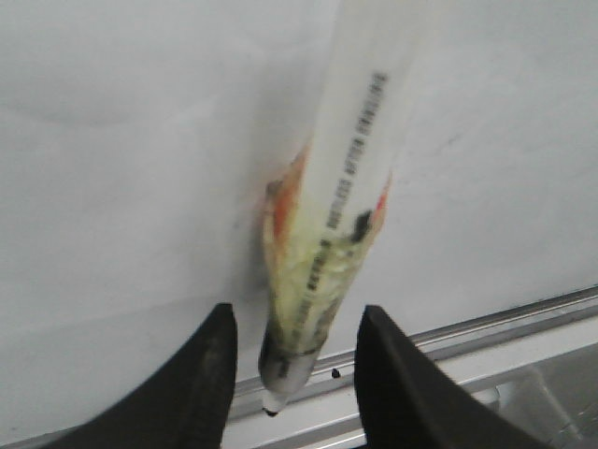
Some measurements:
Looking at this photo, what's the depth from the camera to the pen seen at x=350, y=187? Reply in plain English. The pen seen at x=350, y=187 is at a depth of 7.6 cm.
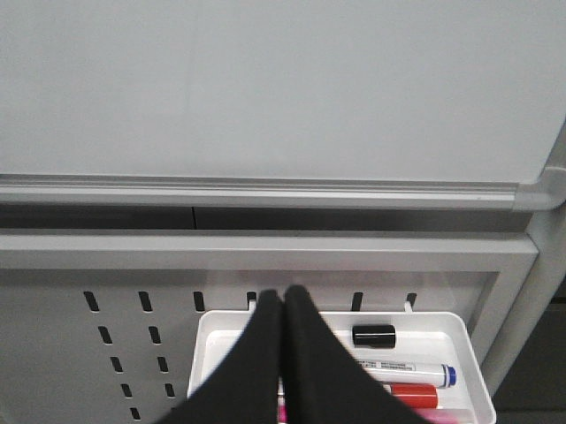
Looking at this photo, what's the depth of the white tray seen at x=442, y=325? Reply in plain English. The white tray seen at x=442, y=325 is at a depth of 34.3 cm.
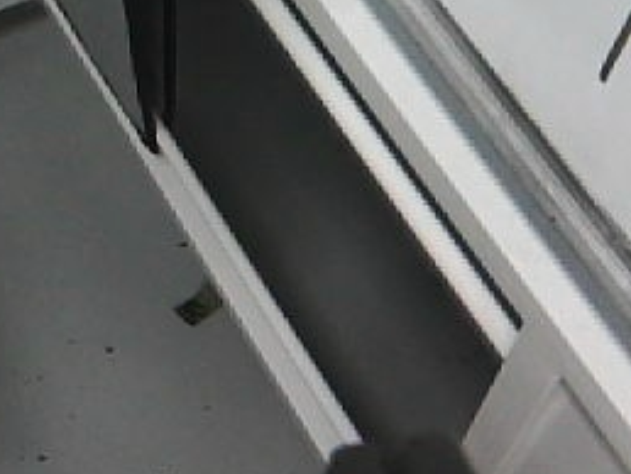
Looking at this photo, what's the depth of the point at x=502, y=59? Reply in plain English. The point at x=502, y=59 is at a depth of 31.9 cm.
